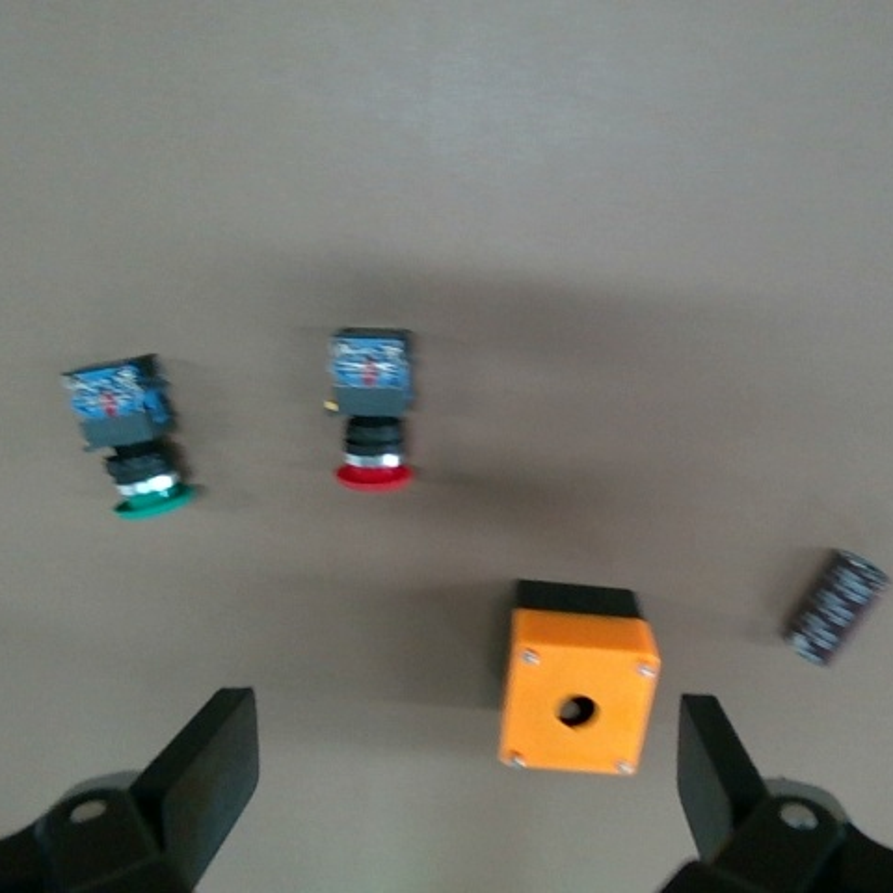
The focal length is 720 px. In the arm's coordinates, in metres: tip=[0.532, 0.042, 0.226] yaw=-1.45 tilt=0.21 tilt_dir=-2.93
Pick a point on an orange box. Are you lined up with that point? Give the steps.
Orange box: pixel (585, 665)
Spot straight below the gripper: (487, 424)
Gap right in the picture ≈ 0.046 m
Gap up in the picture ≈ -0.109 m
Picture right, in the arm's axes = (cos(yaw), sin(yaw)) = (cos(-1.45), sin(-1.45)) = (0.121, -0.993)
Picture up, in the arm's axes = (-sin(yaw), cos(yaw)) = (0.993, 0.121)
Move = gap right × picture right + gap up × picture up = 0.046 × (0.121, -0.993) + (-0.109) × (0.993, 0.121) = (-0.103, -0.059) m
Goal = tip + move = (0.532, 0.042) + (-0.103, -0.059) = (0.429, -0.017) m
Length of the move = √((-0.103)² + (-0.059)²) = 0.119 m
Lined up (within 0.02 m)? 0.119 ≥ 0.02, so no
